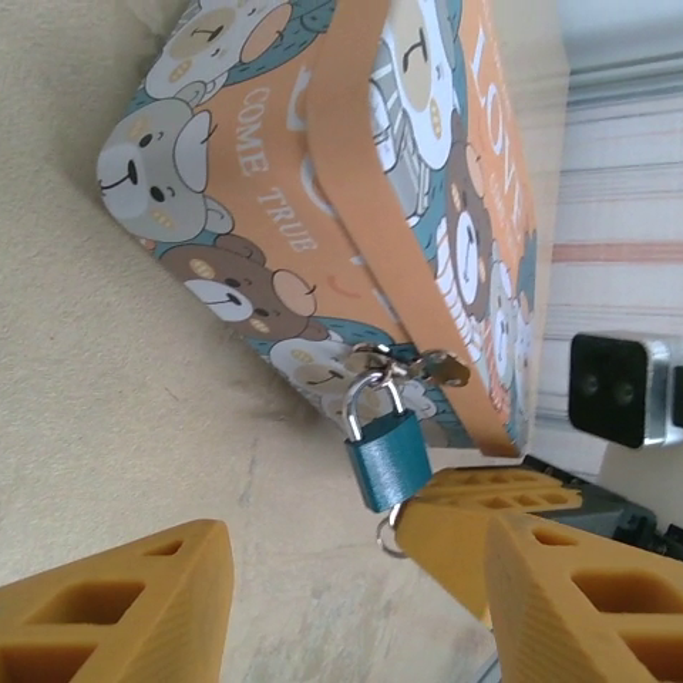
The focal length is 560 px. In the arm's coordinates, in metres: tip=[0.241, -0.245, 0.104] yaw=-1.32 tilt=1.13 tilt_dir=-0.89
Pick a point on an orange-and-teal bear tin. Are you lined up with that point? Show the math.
Orange-and-teal bear tin: pixel (327, 187)
Going straight down, the gripper lands at: (30, 465)
Offset right in the picture: about 0.014 m
Offset up in the picture: about 0.062 m
Picture right, in the arm's axes = (cos(yaw), sin(yaw)) = (cos(-1.32), sin(-1.32)) = (0.248, -0.969)
Picture up, in the arm's axes = (-sin(yaw), cos(yaw)) = (0.969, 0.248)
Move = offset right * picture right + offset up * picture up = 0.014 * (0.248, -0.969) + 0.062 * (0.969, 0.248) = (0.064, 0.002) m
New position = tip + move = (0.241, -0.245) + (0.064, 0.002) = (0.305, -0.243) m
Length of the move = sqrt(0.064^2 + 0.002^2) = 0.064 m
Lined up (within 0.02 m)? 0.064 >= 0.02, so no
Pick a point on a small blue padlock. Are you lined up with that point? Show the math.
Small blue padlock: pixel (386, 453)
Going straight down, the gripper lands at: (30, 465)
Offset right in the picture: about 0.071 m
Offset up in the picture: about -0.005 m (measured parallel to the ground, though from here the point appears above the landing spot)
Picture right, in the arm's axes = (cos(yaw), sin(yaw)) = (cos(-1.32), sin(-1.32)) = (0.248, -0.969)
Picture up, in the arm's axes = (-sin(yaw), cos(yaw)) = (0.969, 0.248)
Move = offset right * picture right + offset up * picture up = 0.071 * (0.248, -0.969) + (-0.005) * (0.969, 0.248) = (0.013, -0.070) m
New position = tip + move = (0.241, -0.245) + (0.013, -0.070) = (0.254, -0.315) m
Length of the move = sqrt(0.013^2 + (-0.070)^2) = 0.071 m
Lined up (within 0.02 m)? 0.071 >= 0.02, so no
